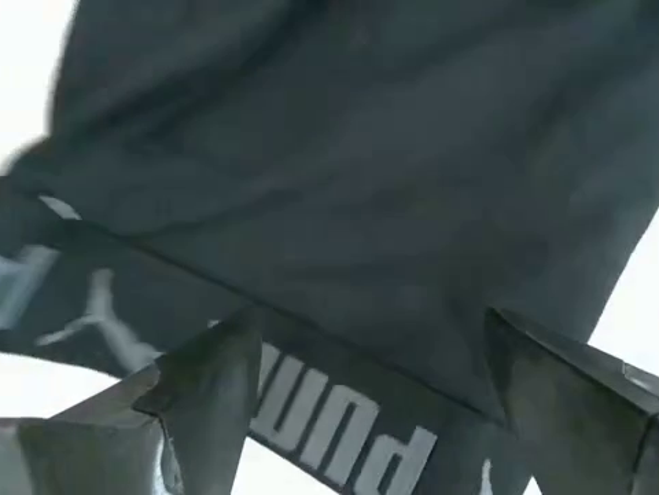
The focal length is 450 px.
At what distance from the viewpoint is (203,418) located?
7.1 cm

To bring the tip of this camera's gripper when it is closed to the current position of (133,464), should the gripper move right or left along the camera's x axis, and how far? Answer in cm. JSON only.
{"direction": "left", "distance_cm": 3.4}

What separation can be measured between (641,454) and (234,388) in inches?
2.58

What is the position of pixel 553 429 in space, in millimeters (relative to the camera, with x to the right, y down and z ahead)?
(40, 32, 78)

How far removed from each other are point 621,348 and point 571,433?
0.106 meters

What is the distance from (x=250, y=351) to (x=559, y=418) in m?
0.060

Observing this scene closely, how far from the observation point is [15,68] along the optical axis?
0.170 metres

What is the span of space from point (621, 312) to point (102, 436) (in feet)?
0.555

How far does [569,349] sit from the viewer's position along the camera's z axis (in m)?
0.079

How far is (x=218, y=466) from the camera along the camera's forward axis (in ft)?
0.257

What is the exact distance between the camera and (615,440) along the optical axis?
63 millimetres

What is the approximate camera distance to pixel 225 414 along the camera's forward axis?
0.081 meters

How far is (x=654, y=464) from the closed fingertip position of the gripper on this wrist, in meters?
0.062

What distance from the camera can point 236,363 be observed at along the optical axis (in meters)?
0.086

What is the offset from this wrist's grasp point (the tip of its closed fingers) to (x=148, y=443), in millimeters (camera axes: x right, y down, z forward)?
(-33, 4, -54)

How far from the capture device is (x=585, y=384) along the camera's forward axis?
6.9 cm

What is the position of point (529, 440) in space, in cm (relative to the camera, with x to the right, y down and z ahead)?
(3.9, 3.8, 8.6)

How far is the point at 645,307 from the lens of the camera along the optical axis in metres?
0.157

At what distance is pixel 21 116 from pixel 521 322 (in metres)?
0.187

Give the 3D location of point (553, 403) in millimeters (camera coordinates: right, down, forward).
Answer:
(40, 27, 77)
